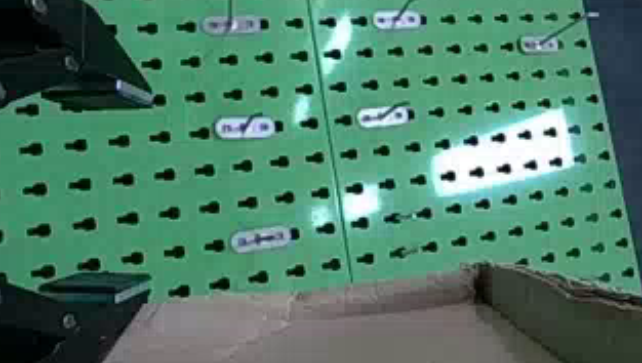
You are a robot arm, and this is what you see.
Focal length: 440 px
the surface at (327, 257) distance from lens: 588 mm
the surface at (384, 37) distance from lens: 658 mm
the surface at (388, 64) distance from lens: 653 mm
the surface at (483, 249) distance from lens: 639 mm
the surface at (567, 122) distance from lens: 705 mm
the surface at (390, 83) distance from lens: 649 mm
